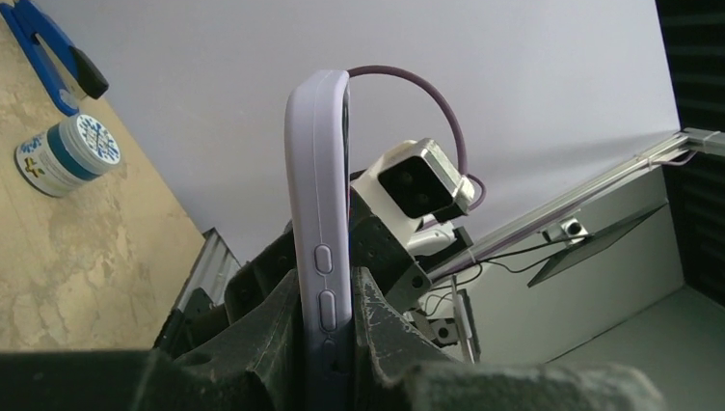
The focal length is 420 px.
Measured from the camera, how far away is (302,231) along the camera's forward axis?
0.091 metres

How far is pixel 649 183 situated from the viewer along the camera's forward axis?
2.876 metres

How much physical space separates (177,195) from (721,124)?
2662 mm

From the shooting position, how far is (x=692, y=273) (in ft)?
10.513

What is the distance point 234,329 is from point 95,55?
734 mm

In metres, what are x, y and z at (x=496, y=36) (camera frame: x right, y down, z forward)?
(0.235, -0.299, 0.734)

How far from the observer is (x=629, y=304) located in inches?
127.27

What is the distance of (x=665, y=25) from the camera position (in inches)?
84.83

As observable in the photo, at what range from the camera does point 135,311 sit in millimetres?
456

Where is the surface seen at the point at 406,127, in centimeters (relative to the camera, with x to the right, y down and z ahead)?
(8.0, -14.2, 76.1)

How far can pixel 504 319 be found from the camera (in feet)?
10.069

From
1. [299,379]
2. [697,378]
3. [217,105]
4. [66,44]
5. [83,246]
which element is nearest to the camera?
[299,379]

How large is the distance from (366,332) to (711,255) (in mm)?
3828

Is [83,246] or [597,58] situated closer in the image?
[83,246]

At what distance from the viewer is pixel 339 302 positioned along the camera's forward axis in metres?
0.096

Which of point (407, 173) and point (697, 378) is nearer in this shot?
point (407, 173)

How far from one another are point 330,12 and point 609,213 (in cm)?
283.7

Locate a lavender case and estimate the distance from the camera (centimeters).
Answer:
(319, 211), 8.9 centimeters
